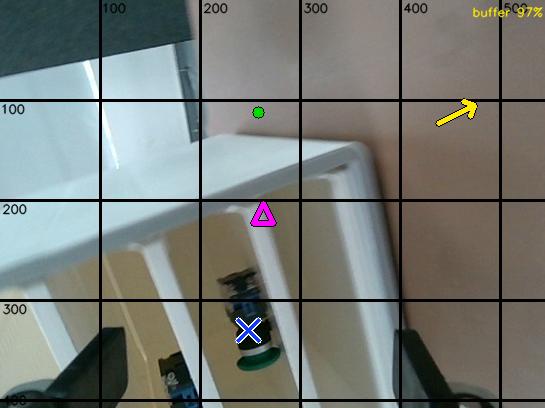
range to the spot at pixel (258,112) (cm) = 51.5
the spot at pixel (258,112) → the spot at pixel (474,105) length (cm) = 32.4
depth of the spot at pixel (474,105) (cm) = 21.6
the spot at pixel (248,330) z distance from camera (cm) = 38.9
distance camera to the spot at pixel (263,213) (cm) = 30.4
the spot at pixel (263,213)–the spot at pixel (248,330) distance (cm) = 13.2
